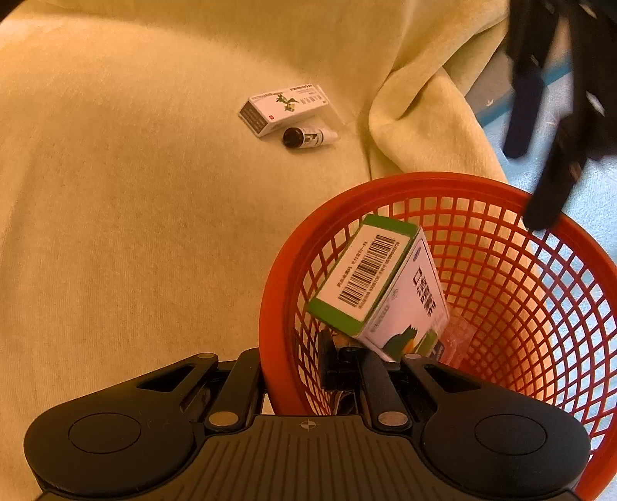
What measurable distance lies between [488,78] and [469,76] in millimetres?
48

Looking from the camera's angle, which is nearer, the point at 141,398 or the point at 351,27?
the point at 141,398

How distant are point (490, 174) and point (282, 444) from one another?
455mm

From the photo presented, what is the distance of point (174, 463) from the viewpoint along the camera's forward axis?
0.043m

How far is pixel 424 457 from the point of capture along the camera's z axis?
0.046 metres

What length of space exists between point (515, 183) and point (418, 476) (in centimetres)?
54.0

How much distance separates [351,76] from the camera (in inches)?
19.01

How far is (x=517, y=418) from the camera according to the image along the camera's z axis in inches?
1.95

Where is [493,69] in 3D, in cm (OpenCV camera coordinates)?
(41.1, -45.0, 43.5)

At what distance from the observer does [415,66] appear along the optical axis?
43.7 centimetres

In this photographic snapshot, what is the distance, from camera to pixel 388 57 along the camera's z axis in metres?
0.442

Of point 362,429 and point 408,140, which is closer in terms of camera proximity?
point 362,429

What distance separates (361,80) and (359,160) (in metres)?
0.175

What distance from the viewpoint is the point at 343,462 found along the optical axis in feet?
0.152

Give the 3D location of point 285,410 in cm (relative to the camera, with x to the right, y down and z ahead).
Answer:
(-0.7, 4.2, 8.2)

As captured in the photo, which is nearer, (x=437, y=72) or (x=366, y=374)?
(x=366, y=374)

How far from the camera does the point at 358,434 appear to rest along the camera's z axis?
55 mm
